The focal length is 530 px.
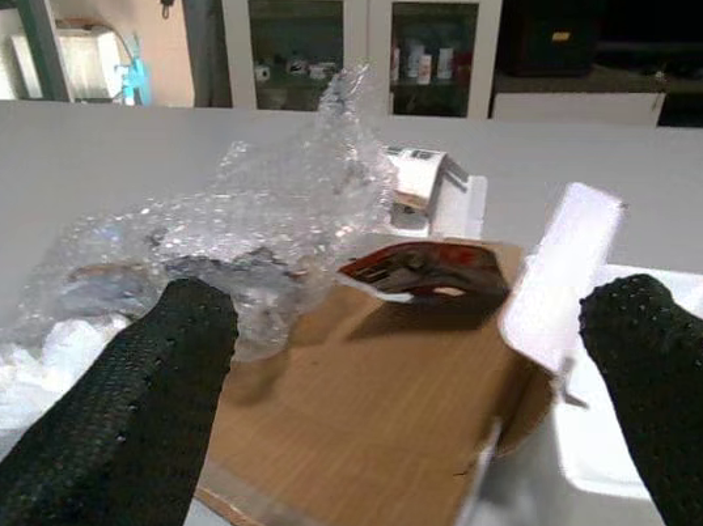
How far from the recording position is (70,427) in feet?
0.204

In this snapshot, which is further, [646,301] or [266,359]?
[266,359]

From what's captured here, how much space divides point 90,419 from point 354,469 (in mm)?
142

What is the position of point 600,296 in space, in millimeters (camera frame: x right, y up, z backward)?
(46, -6, -96)

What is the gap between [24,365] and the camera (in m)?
0.199

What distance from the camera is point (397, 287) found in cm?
26.4

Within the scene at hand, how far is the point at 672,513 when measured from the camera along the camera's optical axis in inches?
2.98

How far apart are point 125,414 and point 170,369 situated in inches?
0.40

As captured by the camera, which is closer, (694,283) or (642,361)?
(642,361)

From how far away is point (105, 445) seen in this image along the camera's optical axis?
0.061m

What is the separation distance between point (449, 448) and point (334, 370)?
7.3cm

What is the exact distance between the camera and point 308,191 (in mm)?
276

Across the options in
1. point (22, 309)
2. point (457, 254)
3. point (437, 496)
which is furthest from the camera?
point (22, 309)

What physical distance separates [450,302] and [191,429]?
20.2 centimetres

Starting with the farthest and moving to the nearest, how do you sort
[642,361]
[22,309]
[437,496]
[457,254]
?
[22,309], [457,254], [437,496], [642,361]

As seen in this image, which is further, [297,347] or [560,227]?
[297,347]

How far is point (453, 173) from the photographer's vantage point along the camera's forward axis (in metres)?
0.361

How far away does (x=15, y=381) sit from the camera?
0.197 metres

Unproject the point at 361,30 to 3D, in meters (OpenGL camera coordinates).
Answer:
(0.024, 0.538, -1.224)

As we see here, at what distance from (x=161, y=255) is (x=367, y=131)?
0.410ft

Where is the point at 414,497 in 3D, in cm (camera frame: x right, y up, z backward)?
(2.0, -7.6, -17.1)

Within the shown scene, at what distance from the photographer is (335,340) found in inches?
10.38
